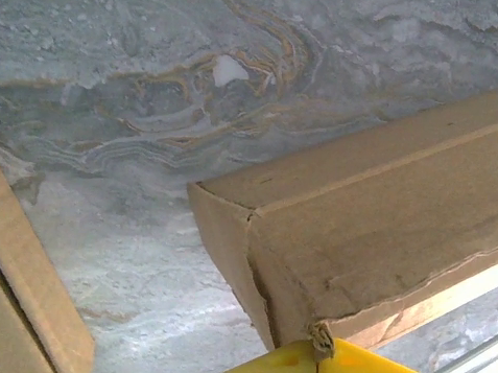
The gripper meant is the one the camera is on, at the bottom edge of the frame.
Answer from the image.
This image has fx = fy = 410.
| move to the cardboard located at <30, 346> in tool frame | Left: 0.135 m / down: 0.071 m / forward: 0.076 m |
